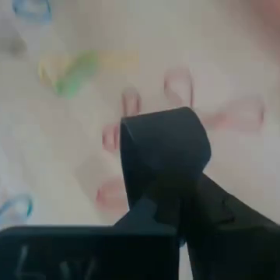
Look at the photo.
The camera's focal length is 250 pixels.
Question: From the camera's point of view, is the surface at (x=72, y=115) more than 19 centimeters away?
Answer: yes

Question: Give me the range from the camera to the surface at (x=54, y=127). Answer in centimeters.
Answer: 34.8 centimeters

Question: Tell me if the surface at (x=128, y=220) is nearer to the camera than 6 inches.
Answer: yes

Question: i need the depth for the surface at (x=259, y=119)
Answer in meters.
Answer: 0.281 meters

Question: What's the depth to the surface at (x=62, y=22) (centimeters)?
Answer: 37.3 centimeters

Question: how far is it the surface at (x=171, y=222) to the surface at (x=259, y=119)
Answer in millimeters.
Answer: 256 millimeters

